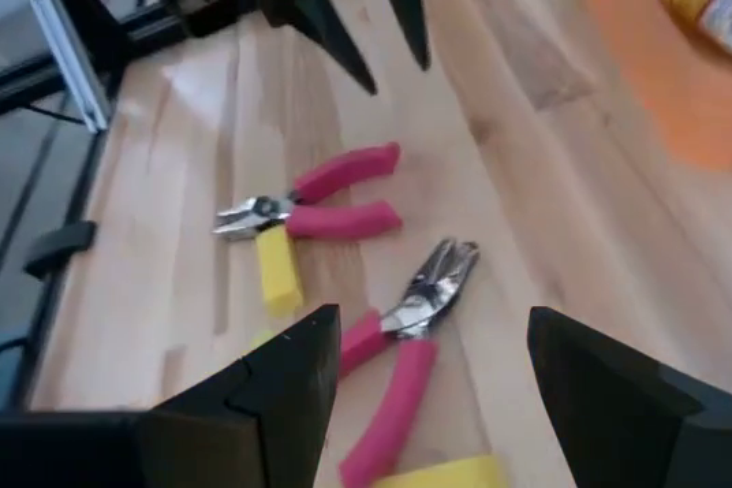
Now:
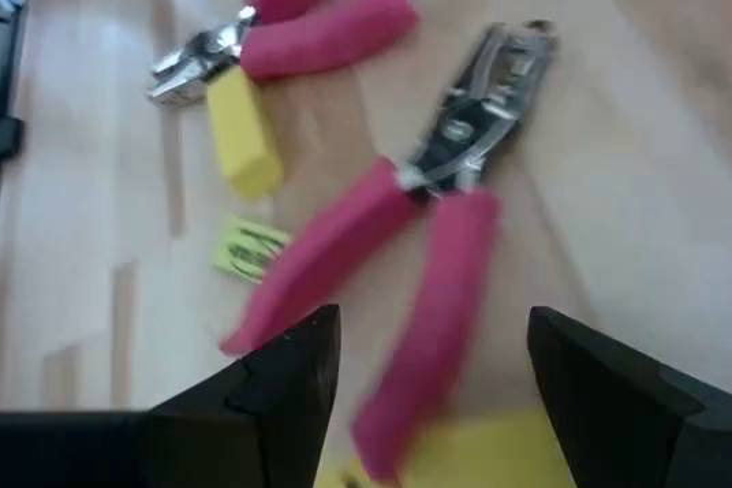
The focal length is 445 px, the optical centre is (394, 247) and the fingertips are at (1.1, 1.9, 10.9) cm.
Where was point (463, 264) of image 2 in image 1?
[413, 381]
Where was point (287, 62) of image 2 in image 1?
[318, 231]
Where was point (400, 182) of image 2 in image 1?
[381, 325]
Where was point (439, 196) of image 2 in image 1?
[403, 337]
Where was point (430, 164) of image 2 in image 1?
[400, 317]
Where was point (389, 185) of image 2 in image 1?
[376, 328]
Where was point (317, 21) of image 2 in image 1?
[341, 212]
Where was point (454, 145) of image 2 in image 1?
[414, 308]
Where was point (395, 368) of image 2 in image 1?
[366, 438]
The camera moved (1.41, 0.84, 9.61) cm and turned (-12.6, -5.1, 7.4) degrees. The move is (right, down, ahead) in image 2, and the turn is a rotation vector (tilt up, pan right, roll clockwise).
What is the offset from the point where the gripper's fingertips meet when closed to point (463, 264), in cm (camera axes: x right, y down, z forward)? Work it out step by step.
Same point in image 1: (413, 381)
Lens distortion: small
With the camera's turn undone = (413, 381) rotated by (12.6, 5.1, -7.4) degrees = (462, 274)
Shift in y = 274 − 264 = 10 px
Pixels from centre = 274 − 247 = 27 px
Depth = (focal length × move down − pixels from centre × move ahead) / shift = (445 × 0.84 − 27 × 9.61) / 10 = (373.8 − 259.47) / 10 = 114.33 / 10 = 11.4 cm
Right of the camera = (x − centre x) × depth / focal length = (463 − 394) × 11.4 / 445 = 1.8 cm
Down from the camera = (y − centre y) × depth / focal length = (264 − 247) × 11.4 / 445 = 0.4 cm
Offset = (right, down, depth) − fingertips = (1.8, 0.4, 11.4) − (1.1, 1.9, 10.9) = (0.7, -1.5, 0.5) cm
Between the fingers? maybe
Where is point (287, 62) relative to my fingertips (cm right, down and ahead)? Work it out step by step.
Same point in image 1: (318, 231)
Lens distortion: small
With the camera's turn undone = (318, 231) rotated by (12.6, 5.1, -7.4) degrees = (349, 139)
Shift in y = 139 − 62 = 77 px
Pixels from centre = 139 − 247 = -108 px
Depth = (focal length × move down − pixels from centre × move ahead) / shift = (445 × 0.84 − (-108) × 9.61) / 77 = (373.8 − (-1037.88)) / 77 = 1411.68 / 77 = 18.3 cm
Right of the camera = (x − centre x) × depth / focal length = (287 − 394) × 18.3 / 445 = -4.4 cm
Down from the camera = (y − centre y) × depth / focal length = (62 − 247) × 18.3 / 445 = -7.6 cm
Offset = (right, down, depth) − fingertips = (-4.4, -7.6, 18.3) − (1.1, 1.9, 10.9) = (-5.5, -9.5, 7.4) cm
Between the fingers? no
